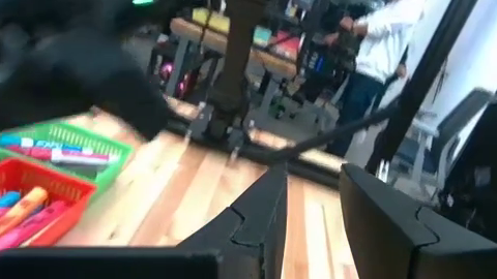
The orange marker at pixel (x=33, y=198) lies at roughly 0.39 meters from the camera.
Measured from the fingertips, the pink-capped marker at pixel (x=20, y=234) is 0.38 meters away.
The lateral and vertical move bringing the gripper in line with the orange marker at pixel (x=33, y=198) is 0.31 meters left and 0.16 meters down.
